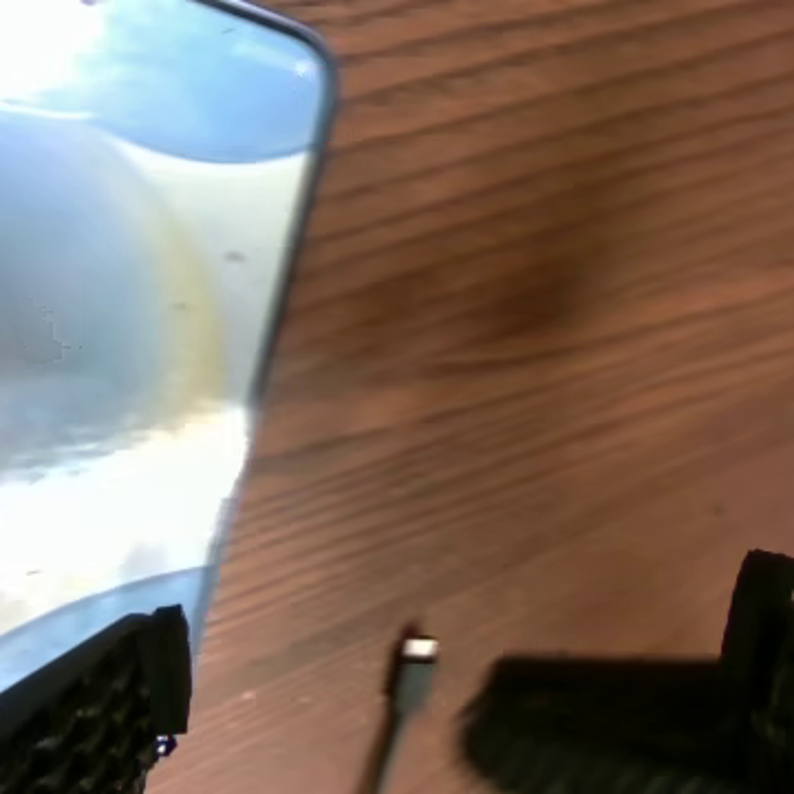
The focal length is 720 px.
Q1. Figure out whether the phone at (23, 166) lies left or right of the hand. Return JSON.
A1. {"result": "left"}

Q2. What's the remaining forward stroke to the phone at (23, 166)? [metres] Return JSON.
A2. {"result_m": 0.035}

